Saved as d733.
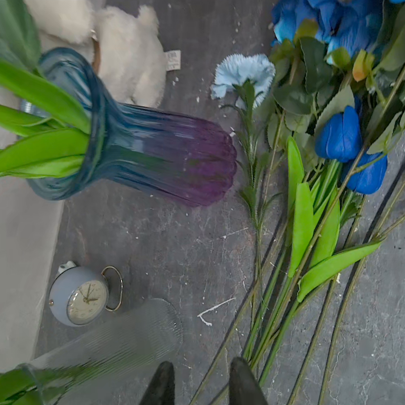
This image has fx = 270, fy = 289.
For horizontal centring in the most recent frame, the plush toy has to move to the right.
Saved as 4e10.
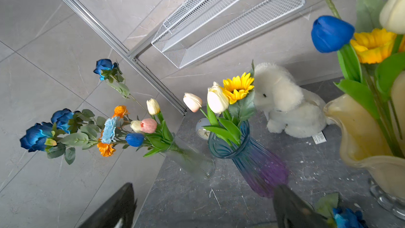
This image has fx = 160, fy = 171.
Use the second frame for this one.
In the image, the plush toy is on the right.
